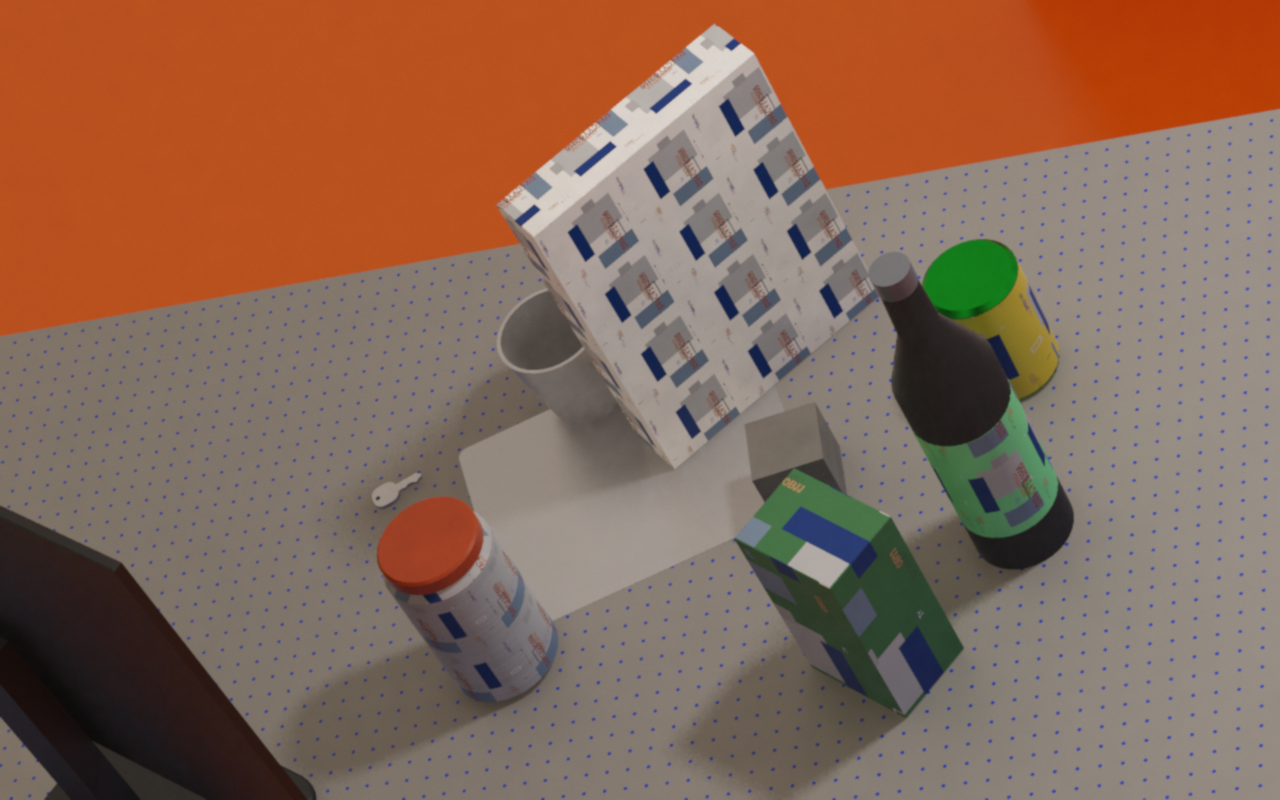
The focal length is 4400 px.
Of pixel column 53, row 519 and the bottle at column 971, row 426, the more remote from the camera is pixel column 53, row 519.
In this image, the depth of the block at column 793, row 449 is roughly 10.6 feet.
The range from the camera to the can at column 995, row 309 is 10.4 feet.
Looking at the cup at column 553, row 360 and pixel column 506, row 46, the one further back is pixel column 506, row 46.
The scene depth at pixel column 1012, row 556 is 10.3 feet.
The camera sees pixel column 1209, row 577 at a depth of 10.2 feet.
Pixel column 839, row 223 lies at roughly 10.9 feet from the camera.
